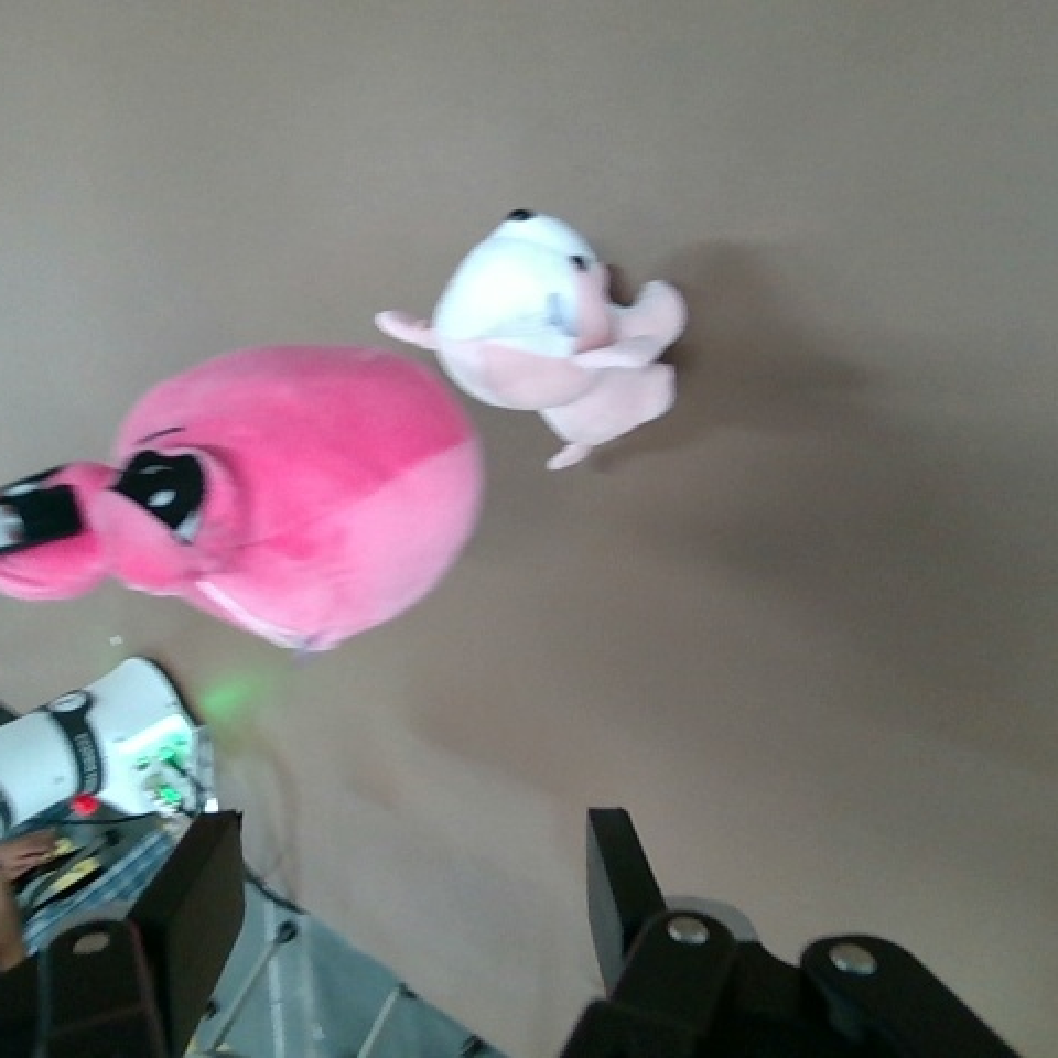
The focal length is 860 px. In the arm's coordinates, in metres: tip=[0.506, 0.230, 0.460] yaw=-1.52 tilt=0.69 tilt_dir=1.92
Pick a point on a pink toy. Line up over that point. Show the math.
Pink toy: pixel (294, 490)
Where the gripper would land: (916, 444)
Error right in the picture ≈ -0.141 m
Error up in the picture ≈ 0.028 m (measured in the arm's xy plane; from this camera angle, the point appears below the landing spot)
Picture right, in the arm's axes = (cos(yaw), sin(yaw)) = (cos(-1.52), sin(-1.52)) = (0.051, -0.999)
Picture up, in the arm's axes = (-sin(yaw), cos(yaw)) = (0.999, 0.051)
Move = error right * picture right + error up * picture up = -0.141 * (0.051, -0.999) + 0.028 * (0.999, 0.051) = (0.021, 0.142) m
Goal = tip + move = (0.506, 0.230) + (0.021, 0.142) = (0.527, 0.372) m
Distance to move = sqrt(0.021^2 + 0.142^2) = 0.144 m
Lined up before moving (within 0.02 m)? 0.144 >= 0.02, so no
